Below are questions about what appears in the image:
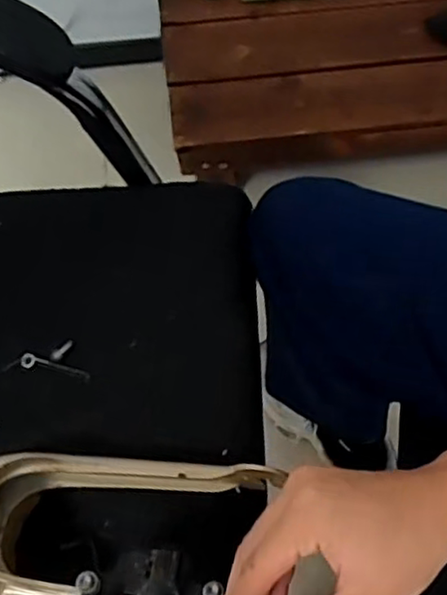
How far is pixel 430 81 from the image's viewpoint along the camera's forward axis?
2.996 ft

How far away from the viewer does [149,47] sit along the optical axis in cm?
111.0

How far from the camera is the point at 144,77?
3.887 ft

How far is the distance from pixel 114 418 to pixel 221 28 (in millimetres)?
658

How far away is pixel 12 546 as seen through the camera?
475 mm

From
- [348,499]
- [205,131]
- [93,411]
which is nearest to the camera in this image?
[348,499]

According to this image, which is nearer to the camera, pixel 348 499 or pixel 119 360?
pixel 348 499

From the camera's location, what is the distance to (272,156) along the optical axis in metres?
0.949

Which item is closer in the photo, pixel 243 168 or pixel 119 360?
pixel 119 360

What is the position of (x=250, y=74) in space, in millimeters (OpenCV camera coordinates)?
(42, -305, 923)

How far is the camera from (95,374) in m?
0.516

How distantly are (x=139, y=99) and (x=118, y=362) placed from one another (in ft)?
2.636

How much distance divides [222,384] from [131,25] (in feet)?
2.634

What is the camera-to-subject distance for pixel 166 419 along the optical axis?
50.3 centimetres

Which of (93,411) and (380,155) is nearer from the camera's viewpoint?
(93,411)

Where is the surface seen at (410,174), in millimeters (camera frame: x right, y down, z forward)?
(308, -200, 1053)

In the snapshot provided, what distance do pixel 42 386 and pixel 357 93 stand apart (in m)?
0.623

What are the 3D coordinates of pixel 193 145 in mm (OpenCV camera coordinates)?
(-35, -201, 902)

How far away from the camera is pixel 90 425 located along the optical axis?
0.501m

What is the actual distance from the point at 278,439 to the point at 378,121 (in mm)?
462

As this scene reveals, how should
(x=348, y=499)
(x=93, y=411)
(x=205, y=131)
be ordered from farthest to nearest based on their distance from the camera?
(x=205, y=131), (x=93, y=411), (x=348, y=499)

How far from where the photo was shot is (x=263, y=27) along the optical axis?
37.25 inches
